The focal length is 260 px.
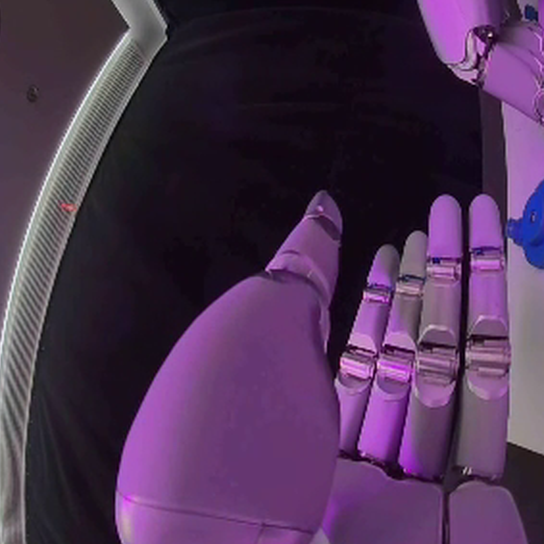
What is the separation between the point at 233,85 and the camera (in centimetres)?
81.4

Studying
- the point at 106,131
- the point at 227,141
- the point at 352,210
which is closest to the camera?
the point at 352,210

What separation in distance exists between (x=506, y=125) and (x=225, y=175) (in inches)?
26.27

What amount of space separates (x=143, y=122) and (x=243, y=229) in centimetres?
66.8

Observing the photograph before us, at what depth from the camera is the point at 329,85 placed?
2.260 ft

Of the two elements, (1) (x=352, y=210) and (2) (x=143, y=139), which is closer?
(1) (x=352, y=210)

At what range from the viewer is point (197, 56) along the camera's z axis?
3.062 feet

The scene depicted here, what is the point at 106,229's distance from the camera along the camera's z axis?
89.6cm

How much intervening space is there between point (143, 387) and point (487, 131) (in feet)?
3.018

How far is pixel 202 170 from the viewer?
77.7 centimetres

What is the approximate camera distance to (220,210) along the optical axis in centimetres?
72.3

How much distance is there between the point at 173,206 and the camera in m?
0.788

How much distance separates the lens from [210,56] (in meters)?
0.901

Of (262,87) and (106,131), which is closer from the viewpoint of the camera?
(262,87)

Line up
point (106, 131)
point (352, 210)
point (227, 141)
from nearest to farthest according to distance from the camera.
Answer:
point (352, 210)
point (227, 141)
point (106, 131)

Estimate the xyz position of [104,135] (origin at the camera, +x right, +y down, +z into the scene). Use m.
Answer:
(-0.767, -0.505, 1.025)

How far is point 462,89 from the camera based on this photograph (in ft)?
1.833

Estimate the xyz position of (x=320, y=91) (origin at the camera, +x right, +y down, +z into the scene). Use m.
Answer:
(0.128, -0.424, 0.695)

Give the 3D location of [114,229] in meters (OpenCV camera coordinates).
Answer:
(-0.581, -0.133, 0.879)

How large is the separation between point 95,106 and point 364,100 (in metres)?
1.131

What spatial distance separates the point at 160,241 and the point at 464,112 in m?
0.930

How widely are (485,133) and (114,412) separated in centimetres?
107.5
